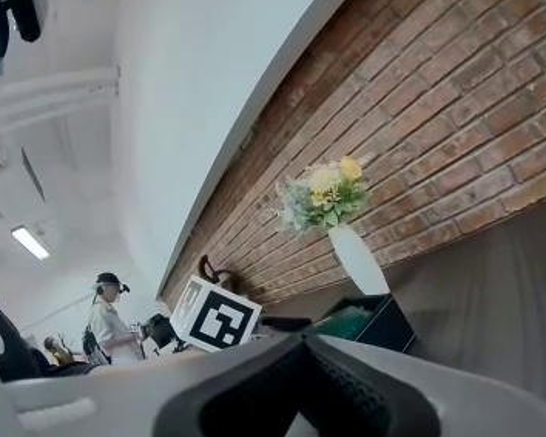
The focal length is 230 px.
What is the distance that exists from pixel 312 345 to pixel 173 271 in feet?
9.223

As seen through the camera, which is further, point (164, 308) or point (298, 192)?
point (164, 308)

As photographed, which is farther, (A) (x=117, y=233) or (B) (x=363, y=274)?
(A) (x=117, y=233)

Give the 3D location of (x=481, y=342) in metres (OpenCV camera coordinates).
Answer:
(0.256, 0.156, 0.201)

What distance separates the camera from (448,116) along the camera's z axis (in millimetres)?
417

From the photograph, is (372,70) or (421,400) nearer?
(421,400)

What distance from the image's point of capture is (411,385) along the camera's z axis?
5.8 cm

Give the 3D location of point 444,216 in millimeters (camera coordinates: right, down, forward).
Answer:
(432, -6, 497)

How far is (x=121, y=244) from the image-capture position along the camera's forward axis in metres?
3.942

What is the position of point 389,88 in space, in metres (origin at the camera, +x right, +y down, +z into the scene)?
(0.278, -0.325, 0.491)

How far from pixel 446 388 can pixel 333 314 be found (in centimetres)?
34.7

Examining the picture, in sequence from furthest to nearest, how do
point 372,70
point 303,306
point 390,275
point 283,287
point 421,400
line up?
point 283,287
point 303,306
point 390,275
point 372,70
point 421,400

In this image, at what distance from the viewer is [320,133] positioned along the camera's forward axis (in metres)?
0.684

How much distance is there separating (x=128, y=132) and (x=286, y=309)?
1.774 meters

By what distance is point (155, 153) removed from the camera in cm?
138.3

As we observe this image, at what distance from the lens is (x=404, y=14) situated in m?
0.391

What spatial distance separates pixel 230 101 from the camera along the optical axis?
2.373 ft

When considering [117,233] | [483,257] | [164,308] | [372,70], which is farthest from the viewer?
[117,233]

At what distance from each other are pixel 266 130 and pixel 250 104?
6.06 inches

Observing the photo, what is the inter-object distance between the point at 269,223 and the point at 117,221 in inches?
153.85

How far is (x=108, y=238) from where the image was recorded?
153.59 inches

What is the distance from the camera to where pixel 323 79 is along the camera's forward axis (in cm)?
60.7

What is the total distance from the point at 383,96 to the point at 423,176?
22.8 centimetres
